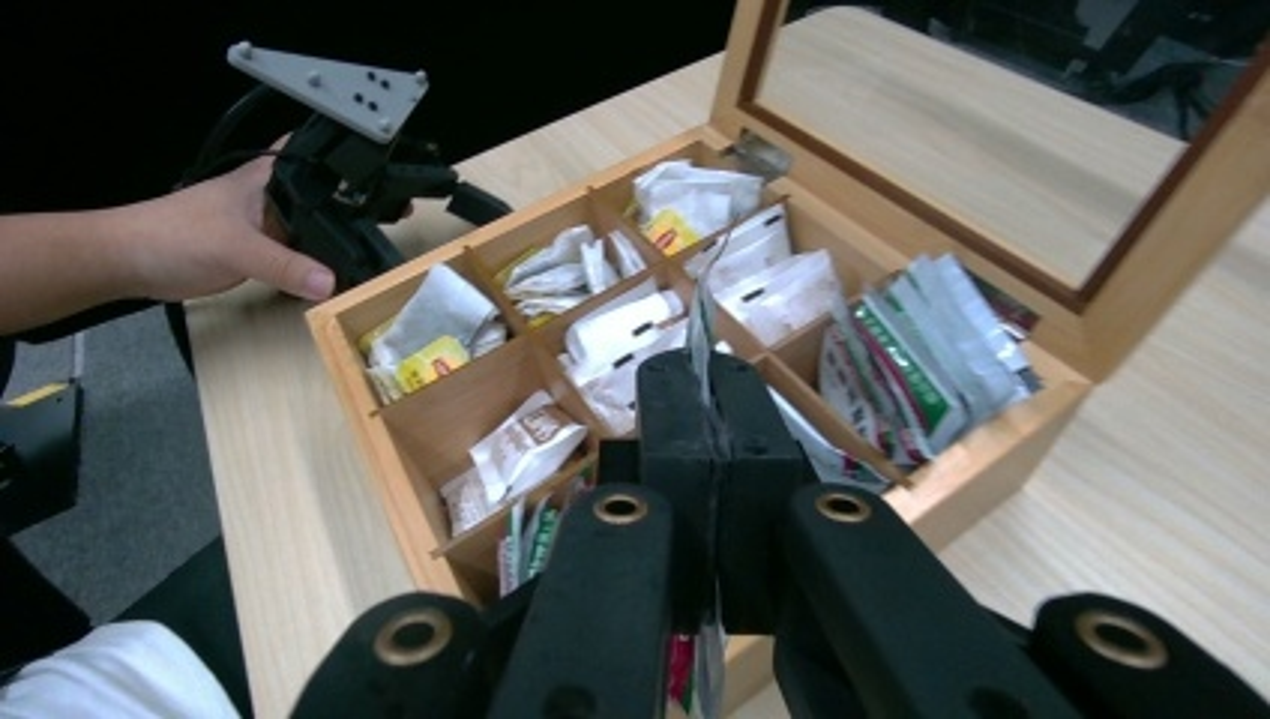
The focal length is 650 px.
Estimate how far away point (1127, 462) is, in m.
0.28
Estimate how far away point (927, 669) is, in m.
0.05
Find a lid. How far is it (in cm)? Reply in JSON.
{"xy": [1085, 208], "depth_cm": 38.9}
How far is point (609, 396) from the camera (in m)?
0.27
